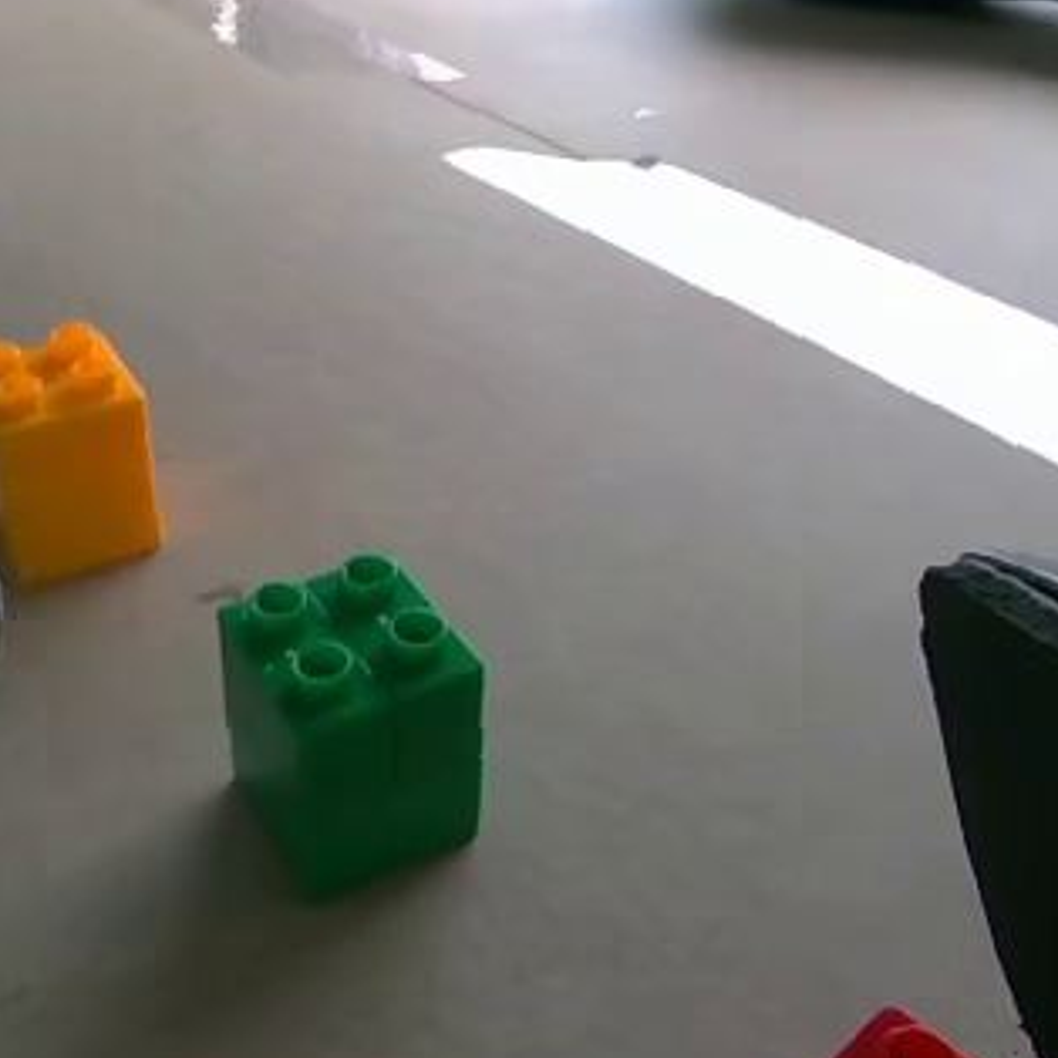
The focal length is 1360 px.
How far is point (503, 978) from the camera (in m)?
0.189
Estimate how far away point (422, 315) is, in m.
0.356
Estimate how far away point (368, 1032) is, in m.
0.183
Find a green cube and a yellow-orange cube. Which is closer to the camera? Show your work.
Green cube: pixel (352, 685), depth ≈ 18.8 cm
Yellow-orange cube: pixel (58, 406), depth ≈ 25.4 cm
Compare the depths: 18.8 < 25.4
Answer: green cube
